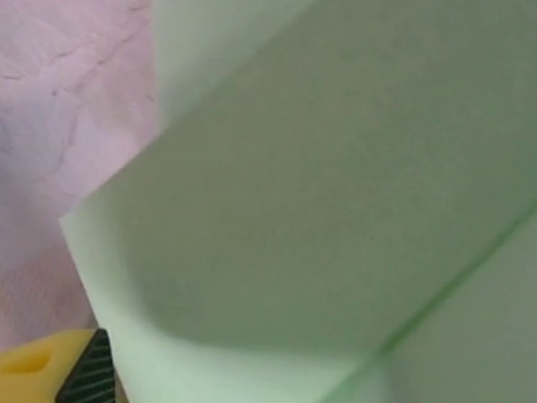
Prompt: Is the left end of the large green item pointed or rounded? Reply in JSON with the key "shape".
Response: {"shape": "pointed"}

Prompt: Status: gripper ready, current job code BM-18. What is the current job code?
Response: BM-18

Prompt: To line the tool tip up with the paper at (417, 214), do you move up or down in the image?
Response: up

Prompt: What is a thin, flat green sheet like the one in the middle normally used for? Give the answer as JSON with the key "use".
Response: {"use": "writing, drawing or folding crafts"}

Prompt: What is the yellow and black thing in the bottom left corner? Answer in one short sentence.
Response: It looks like part of the gripper, with a black ridged pad.

